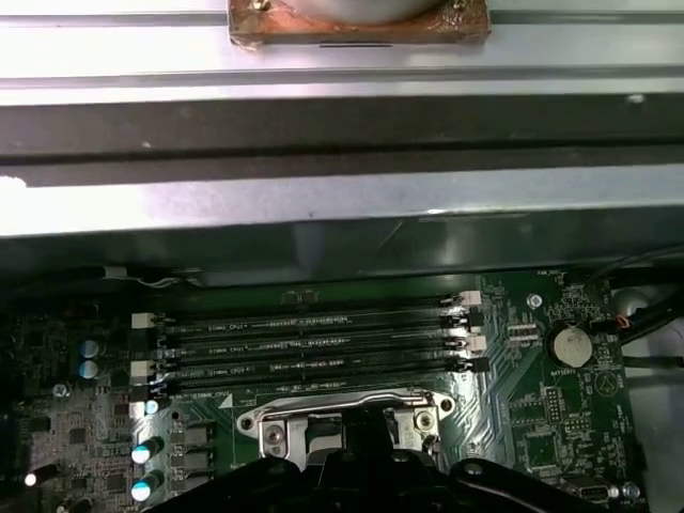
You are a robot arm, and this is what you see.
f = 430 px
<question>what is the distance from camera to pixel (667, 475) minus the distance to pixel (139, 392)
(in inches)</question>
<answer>1.7 inches.</answer>
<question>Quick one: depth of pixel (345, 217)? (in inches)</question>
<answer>2.4 inches.</answer>
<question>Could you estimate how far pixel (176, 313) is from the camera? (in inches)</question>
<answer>7.8 inches.</answer>
